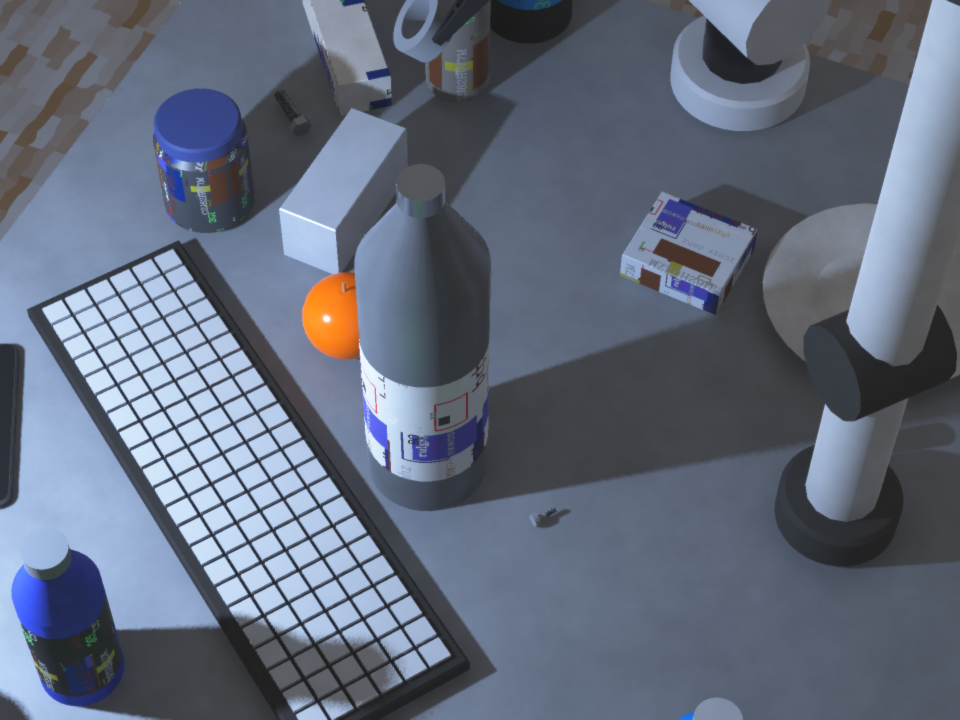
* **camera range to the jar located at (203, 160):** 1.6 meters
* **depth to the box located at (343, 191):** 1.6 meters
* **depth to the spot at pixel (460, 345):** 1.4 meters
* **camera-to-bottle located at (424, 346) distance:** 1.4 meters
